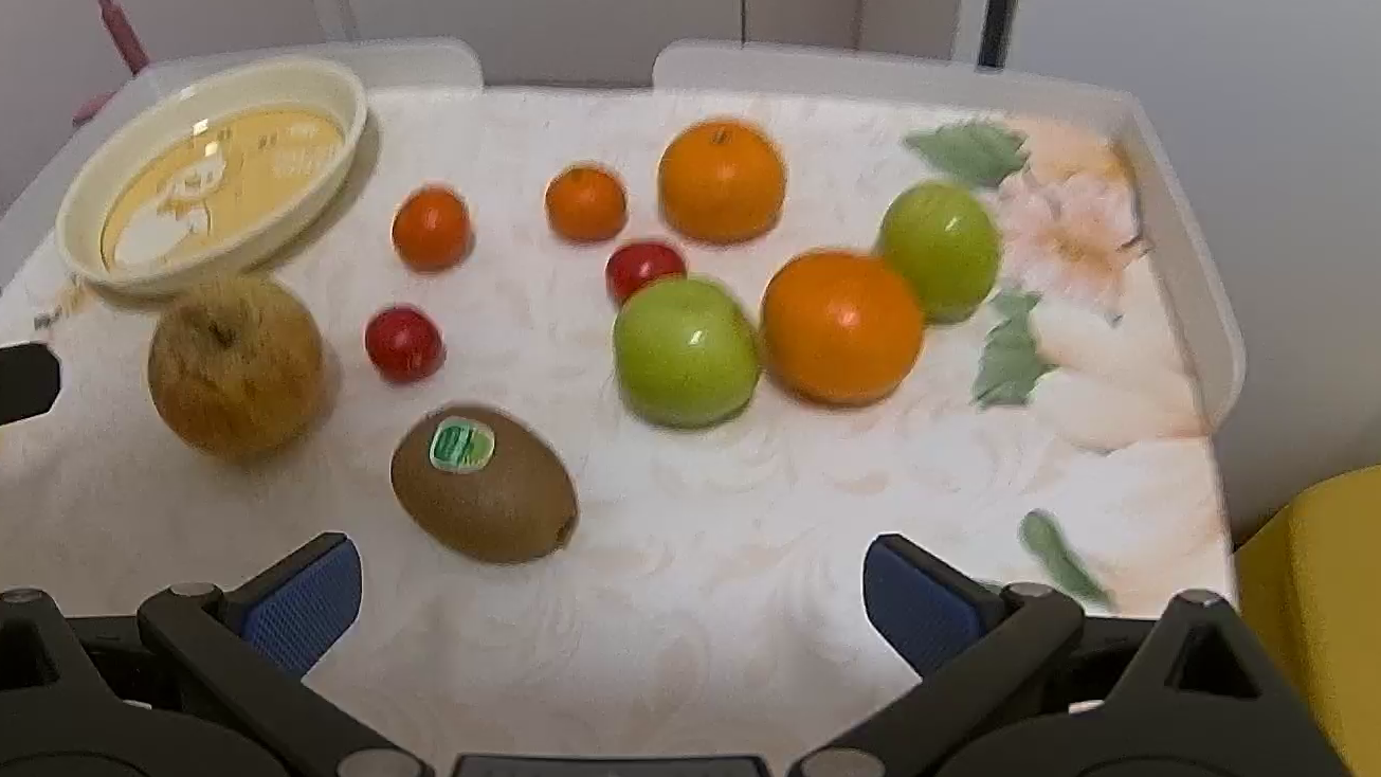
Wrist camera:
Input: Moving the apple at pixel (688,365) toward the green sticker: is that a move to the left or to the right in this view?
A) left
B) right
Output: A) left
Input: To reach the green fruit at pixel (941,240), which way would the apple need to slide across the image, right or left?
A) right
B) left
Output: A) right
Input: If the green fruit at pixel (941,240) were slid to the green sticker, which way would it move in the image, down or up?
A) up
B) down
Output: B) down
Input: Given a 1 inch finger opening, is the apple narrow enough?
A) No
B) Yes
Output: A) No
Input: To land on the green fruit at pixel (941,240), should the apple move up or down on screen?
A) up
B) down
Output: A) up
